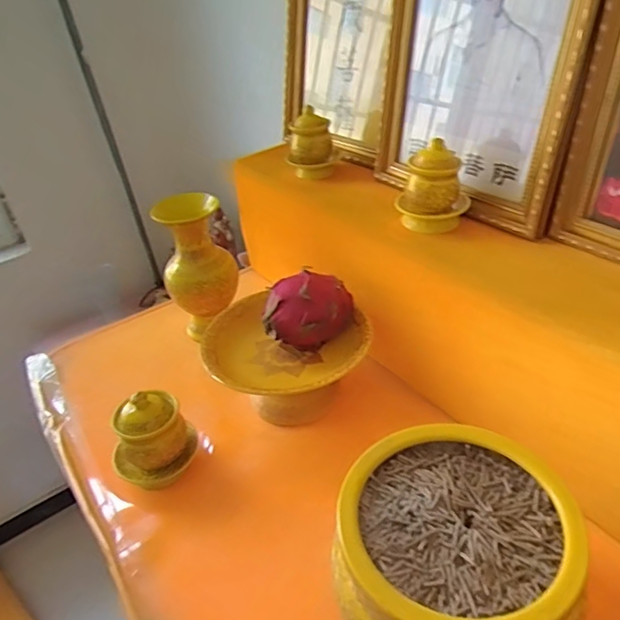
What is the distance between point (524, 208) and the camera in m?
0.57

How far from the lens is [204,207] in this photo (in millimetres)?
737

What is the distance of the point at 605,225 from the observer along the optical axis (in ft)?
1.77

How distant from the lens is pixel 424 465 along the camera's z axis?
0.45 meters

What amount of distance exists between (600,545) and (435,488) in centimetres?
17.9

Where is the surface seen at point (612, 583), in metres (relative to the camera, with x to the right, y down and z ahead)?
(0.257, 0.233, 0.453)

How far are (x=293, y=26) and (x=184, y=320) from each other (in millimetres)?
500

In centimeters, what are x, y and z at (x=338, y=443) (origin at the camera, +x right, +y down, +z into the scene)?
(3.4, 15.8, 63.3)

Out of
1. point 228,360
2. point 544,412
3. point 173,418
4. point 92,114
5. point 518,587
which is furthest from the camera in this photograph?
point 92,114

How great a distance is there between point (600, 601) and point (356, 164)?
0.61 m

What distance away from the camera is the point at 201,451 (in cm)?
60.7

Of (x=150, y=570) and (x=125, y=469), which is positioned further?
(x=125, y=469)

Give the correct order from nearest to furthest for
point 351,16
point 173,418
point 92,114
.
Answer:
1. point 173,418
2. point 351,16
3. point 92,114

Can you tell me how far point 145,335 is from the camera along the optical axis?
81.5cm

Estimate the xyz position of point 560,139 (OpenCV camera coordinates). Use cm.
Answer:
(24.8, -16.9, 52.8)

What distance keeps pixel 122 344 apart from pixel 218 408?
20.5 cm

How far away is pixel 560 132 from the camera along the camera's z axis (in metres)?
0.52

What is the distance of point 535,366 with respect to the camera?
512 millimetres

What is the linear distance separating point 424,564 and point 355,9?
724 millimetres

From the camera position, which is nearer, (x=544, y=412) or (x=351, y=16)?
(x=544, y=412)

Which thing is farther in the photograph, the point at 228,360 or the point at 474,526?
the point at 228,360

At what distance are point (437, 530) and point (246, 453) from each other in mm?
280

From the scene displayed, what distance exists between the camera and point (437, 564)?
0.38 meters
